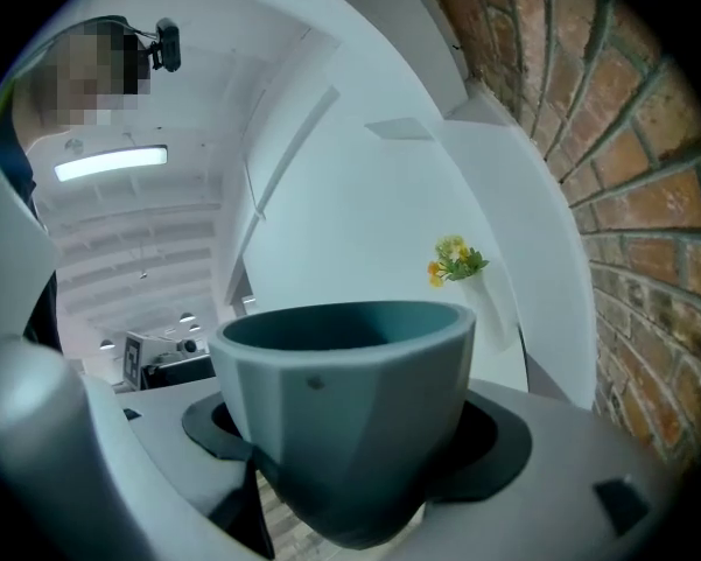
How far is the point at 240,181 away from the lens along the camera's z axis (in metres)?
1.557

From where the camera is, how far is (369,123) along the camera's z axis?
1.650ft

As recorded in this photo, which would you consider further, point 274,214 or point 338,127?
point 274,214

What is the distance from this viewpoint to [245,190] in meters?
1.502

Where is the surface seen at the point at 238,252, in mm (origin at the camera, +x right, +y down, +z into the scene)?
(-1367, -339, 1930)

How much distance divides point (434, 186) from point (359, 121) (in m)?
0.504

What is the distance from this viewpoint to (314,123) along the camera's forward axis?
2.806 ft

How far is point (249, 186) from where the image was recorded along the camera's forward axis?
1429 millimetres

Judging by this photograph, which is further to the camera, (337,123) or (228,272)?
(228,272)

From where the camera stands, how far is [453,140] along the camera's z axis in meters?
0.351

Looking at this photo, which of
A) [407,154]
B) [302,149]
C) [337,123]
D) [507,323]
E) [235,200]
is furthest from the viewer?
[235,200]

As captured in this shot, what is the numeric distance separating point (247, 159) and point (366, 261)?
5.535ft

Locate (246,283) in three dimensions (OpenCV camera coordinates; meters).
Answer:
(-1.612, 0.057, 2.511)

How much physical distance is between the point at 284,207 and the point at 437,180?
106.2 centimetres

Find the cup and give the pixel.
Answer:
(348, 387)

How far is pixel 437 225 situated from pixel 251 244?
6.041 ft

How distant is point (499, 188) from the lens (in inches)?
12.30

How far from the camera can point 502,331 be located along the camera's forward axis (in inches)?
15.08
